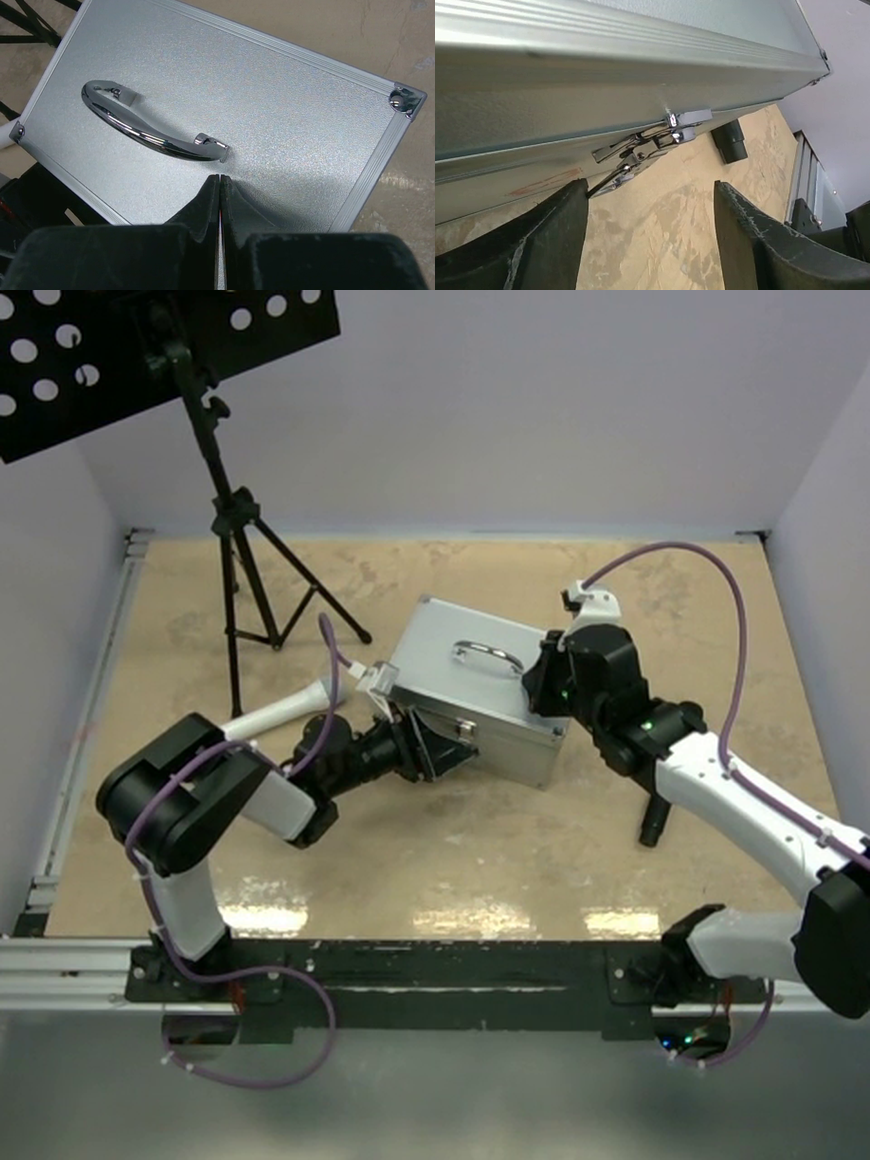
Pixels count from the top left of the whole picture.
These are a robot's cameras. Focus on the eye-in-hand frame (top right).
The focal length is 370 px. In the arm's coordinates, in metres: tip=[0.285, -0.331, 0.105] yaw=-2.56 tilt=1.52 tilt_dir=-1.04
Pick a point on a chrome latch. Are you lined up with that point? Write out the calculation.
Chrome latch: pixel (645, 148)
Spot straight below the gripper: (523, 248)
Offset right in the image: about -0.010 m (measured in the arm's xy plane; from this camera angle, the point appears right of the landing spot)
Offset up in the image: about 0.012 m
Image right, in the arm's axes = (cos(yaw), sin(yaw)) = (cos(-2.56), sin(-2.56)) = (-0.836, -0.549)
Image up, in the arm's axes = (-sin(yaw), cos(yaw)) = (0.549, -0.836)
Move = offset right * image right + offset up * image up = -0.010 * (-0.836, -0.549) + 0.012 * (0.549, -0.836) = (0.015, -0.005) m
New position = tip + move = (0.285, -0.331) + (0.015, -0.005) = (0.300, -0.336) m
Distance to move = sqrt(0.015^2 + (-0.005)^2) = 0.016 m
Lined up (within 0.02 m)? 0.016 < 0.02, so yes
